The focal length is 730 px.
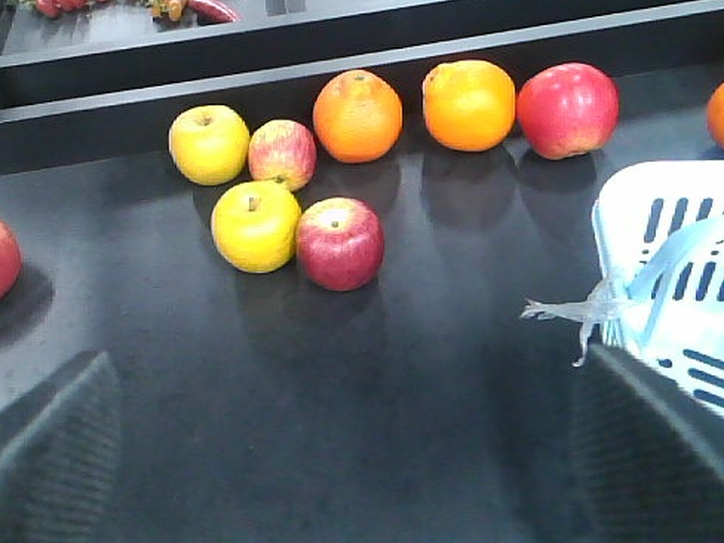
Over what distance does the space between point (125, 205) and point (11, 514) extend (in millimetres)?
689

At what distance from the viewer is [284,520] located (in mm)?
518

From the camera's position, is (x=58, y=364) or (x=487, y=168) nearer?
(x=58, y=364)

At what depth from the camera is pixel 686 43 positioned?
79.8 centimetres

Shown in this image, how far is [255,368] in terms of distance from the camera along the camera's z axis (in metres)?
0.60

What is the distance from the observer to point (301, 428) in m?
0.56

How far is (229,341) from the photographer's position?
0.62 m

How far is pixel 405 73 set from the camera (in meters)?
0.77

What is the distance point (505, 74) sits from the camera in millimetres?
719

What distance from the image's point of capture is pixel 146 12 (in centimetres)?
98.5

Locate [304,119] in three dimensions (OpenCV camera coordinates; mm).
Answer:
(-63, -168, 796)

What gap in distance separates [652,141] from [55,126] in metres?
0.61

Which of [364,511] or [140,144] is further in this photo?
[140,144]

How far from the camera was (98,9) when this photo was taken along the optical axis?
39.53 inches

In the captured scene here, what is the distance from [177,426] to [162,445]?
1.8cm

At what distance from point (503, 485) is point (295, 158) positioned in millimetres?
346

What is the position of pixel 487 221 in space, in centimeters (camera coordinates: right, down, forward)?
(11.8, -4.7, 68.9)

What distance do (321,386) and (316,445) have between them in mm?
50

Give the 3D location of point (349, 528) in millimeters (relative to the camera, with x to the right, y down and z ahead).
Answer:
(-9, 172, 511)

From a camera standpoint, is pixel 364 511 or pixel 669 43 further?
pixel 669 43

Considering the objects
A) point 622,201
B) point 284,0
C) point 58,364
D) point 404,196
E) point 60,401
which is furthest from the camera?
point 284,0

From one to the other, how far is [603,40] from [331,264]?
1.349 feet

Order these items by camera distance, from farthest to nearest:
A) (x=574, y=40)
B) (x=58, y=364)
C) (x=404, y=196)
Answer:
(x=574, y=40) → (x=404, y=196) → (x=58, y=364)
